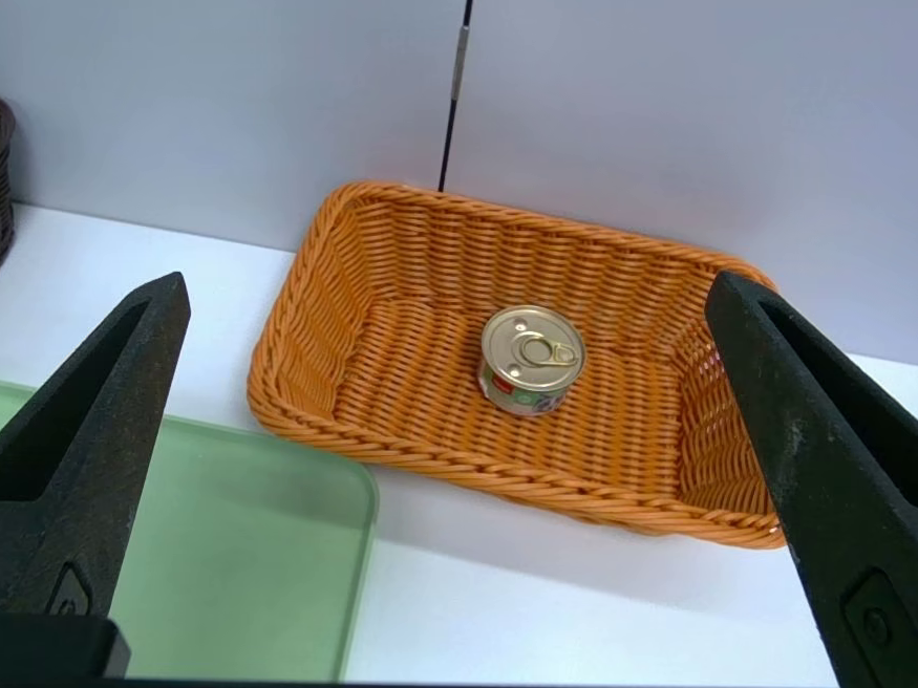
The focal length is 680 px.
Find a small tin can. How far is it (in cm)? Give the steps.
Location: (532, 341)
Edges: (529, 414), (535, 306)
Size in the image = √((535 - 529)² + (414 - 306)²) = 108 px
Real size ≈ 7.3 cm
Depth = focal length × real size / size in the image = 680 × 7.3 / 108 = 46.0 cm
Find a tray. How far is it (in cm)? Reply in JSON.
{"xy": [238, 587], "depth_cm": 37.9}
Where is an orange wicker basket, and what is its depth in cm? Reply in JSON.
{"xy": [420, 259], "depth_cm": 48.3}
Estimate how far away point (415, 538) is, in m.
0.404
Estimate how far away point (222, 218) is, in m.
0.530
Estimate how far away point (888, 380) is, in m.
0.500
